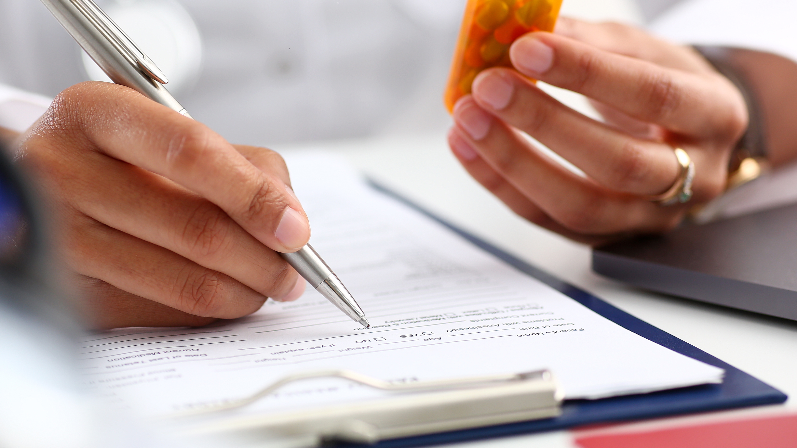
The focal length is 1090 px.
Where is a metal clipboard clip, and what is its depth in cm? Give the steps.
Pixel: (381, 410)
Edge pixels: (180, 427), (561, 393)
Apparent size = sqrt((561 - 180)**2 + (427 - 393)**2) = 383 px
True size ~ 9.3 cm
Distance from the camera = focal length * true size / apparent size = 1090 * 9.3 / 383 = 26.5 cm
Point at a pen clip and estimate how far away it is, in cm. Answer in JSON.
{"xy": [102, 23], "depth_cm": 33.1}
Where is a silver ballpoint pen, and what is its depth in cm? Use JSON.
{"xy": [151, 86], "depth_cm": 33.6}
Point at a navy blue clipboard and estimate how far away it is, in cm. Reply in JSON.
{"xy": [595, 408], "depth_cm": 27.2}
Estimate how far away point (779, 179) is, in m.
0.470
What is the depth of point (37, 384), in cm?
19.2
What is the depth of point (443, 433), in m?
0.266
